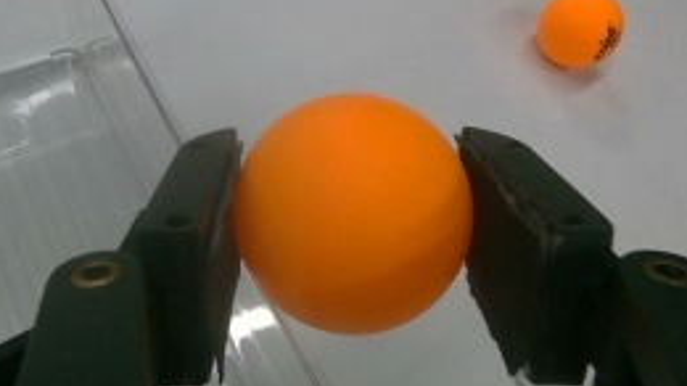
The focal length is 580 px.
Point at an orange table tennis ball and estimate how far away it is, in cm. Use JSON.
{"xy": [352, 196], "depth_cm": 7.1}
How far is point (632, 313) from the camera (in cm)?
6.1
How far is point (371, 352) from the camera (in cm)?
20.7
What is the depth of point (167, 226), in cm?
7.1
